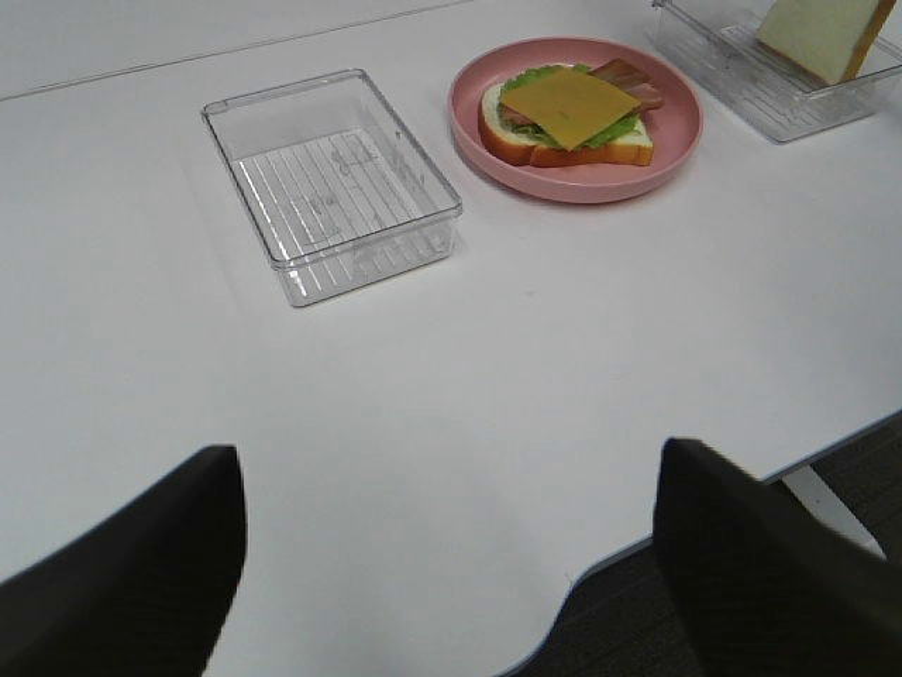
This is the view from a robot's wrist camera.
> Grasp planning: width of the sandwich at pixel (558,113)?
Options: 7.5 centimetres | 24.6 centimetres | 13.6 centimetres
13.6 centimetres
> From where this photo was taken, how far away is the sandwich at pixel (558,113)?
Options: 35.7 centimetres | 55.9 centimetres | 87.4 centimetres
55.9 centimetres
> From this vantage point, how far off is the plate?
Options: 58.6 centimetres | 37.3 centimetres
58.6 centimetres
